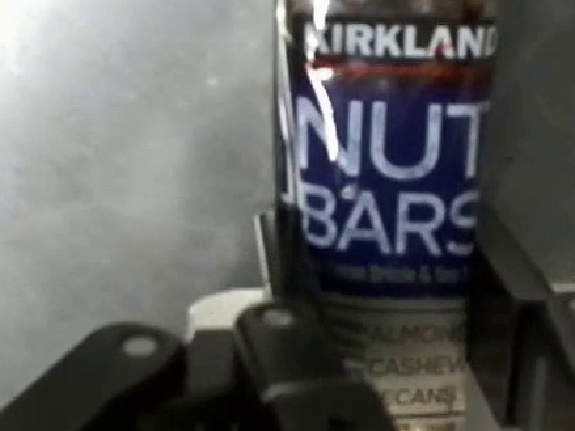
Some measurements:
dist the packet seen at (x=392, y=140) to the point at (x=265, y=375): 48 millimeters
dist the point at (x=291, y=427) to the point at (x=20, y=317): 96 millimeters
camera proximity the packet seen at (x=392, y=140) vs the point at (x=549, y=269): the packet seen at (x=392, y=140)
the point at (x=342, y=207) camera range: 149 millimeters
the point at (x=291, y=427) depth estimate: 98 millimeters
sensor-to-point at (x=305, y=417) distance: 100 millimeters
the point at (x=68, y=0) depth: 161 millimeters
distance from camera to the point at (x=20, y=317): 180 millimeters
